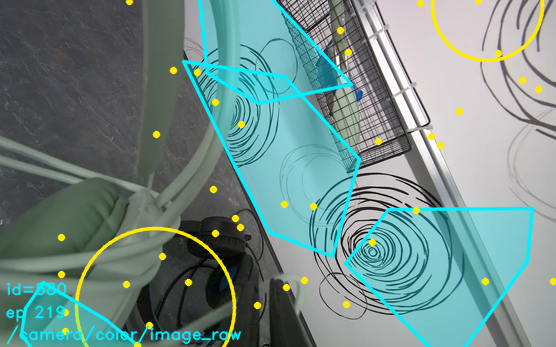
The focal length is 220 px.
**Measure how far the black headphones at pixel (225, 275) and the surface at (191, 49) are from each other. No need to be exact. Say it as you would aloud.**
fifty-eight centimetres

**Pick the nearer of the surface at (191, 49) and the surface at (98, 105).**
the surface at (98, 105)

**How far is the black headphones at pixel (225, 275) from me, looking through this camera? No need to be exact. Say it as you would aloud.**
thirty-nine centimetres

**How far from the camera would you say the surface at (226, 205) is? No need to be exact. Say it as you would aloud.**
fifty-one centimetres

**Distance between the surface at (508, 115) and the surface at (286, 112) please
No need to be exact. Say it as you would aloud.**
forty centimetres

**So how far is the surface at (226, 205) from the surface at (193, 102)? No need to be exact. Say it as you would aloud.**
twenty-six centimetres

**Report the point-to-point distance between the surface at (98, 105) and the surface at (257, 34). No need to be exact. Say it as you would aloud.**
thirty-nine centimetres

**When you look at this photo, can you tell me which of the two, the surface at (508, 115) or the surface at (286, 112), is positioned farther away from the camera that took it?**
the surface at (286, 112)

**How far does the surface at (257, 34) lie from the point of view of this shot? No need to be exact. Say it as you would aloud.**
fifty-four centimetres

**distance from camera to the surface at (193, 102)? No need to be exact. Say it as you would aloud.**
fifty-four centimetres

